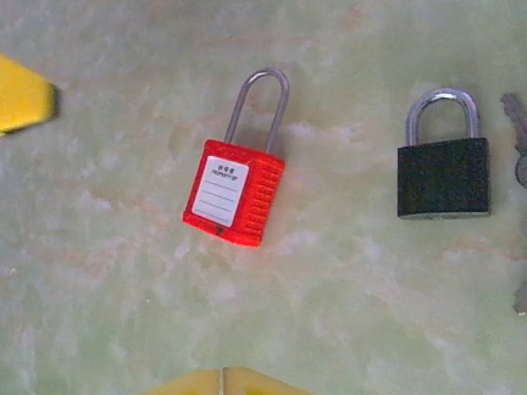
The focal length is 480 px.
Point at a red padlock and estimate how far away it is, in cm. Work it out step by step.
Position in the image: (234, 189)
Edges: (208, 141), (284, 165)
Size in the image = √((284 - 208)² + (165 - 141)²) = 80 px
Real size ≈ 4.0 cm
Distance from the camera = focal length × real size / size in the image = 480 × 4.0 / 80 = 24.0 cm
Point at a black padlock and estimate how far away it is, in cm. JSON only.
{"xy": [442, 174], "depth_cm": 17.4}
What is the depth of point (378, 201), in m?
0.201
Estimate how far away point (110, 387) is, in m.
0.289
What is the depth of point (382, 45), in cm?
21.1
